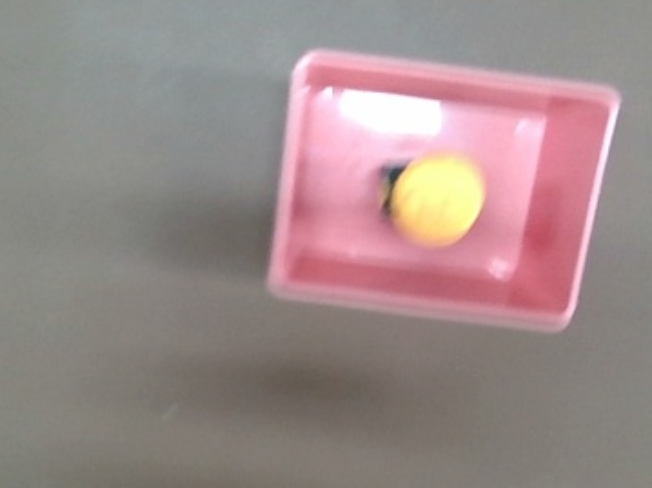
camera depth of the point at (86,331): 15.8 inches.
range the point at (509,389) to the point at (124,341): 9.0 inches.
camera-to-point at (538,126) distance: 15.3 inches.
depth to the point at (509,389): 16.4 inches.
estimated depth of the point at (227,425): 16.3 inches.
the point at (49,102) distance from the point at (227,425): 8.3 inches.
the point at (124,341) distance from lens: 15.9 inches.
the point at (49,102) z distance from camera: 15.0 inches.
